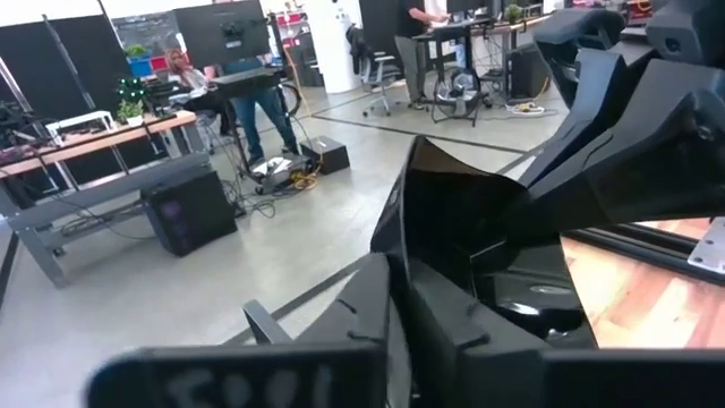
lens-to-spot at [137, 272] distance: 2.5 meters.
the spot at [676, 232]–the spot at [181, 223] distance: 2.6 meters.
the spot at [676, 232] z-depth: 0.6 meters.
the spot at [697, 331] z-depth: 0.4 meters.
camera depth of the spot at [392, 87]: 5.1 meters.
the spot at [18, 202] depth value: 2.4 meters.
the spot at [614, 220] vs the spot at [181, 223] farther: The spot at [181, 223].
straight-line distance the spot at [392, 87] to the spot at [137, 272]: 3.9 meters.
